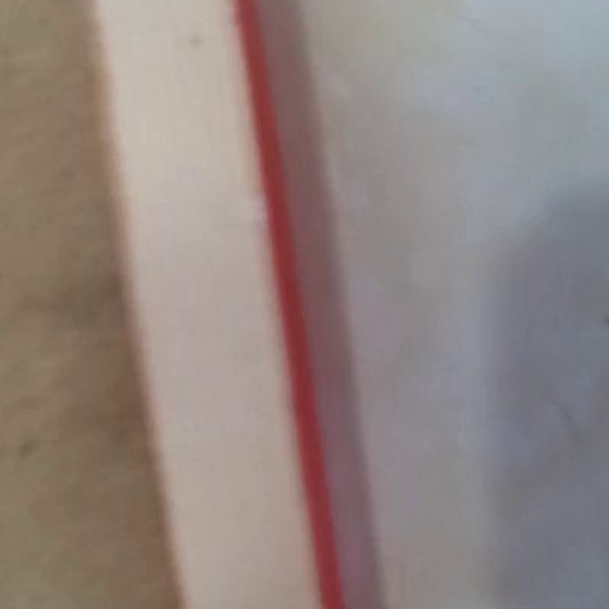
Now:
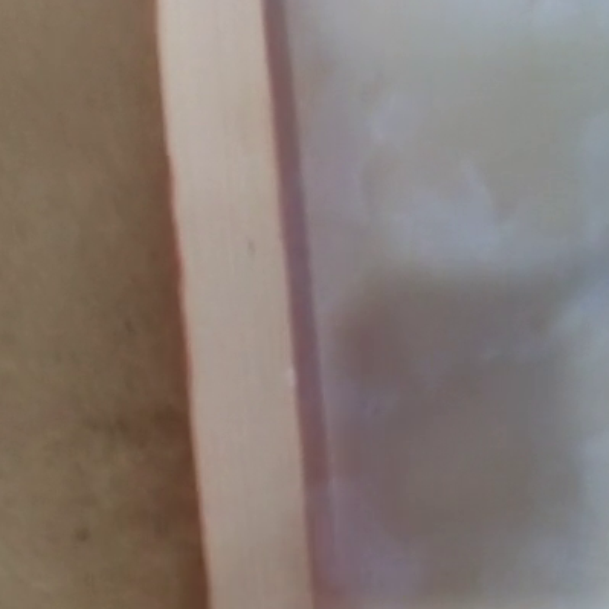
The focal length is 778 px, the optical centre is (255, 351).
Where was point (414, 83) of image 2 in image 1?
out of view
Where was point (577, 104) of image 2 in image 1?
out of view
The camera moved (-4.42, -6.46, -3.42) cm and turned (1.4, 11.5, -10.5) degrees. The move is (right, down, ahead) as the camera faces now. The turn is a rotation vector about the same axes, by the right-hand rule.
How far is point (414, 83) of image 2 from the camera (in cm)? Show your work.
Same point in image 1: out of view, so can't triangulate
Depth ≈ 12.7 cm
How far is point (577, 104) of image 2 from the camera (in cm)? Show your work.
Same point in image 1: out of view, so can't triangulate
Depth ≈ 12.8 cm
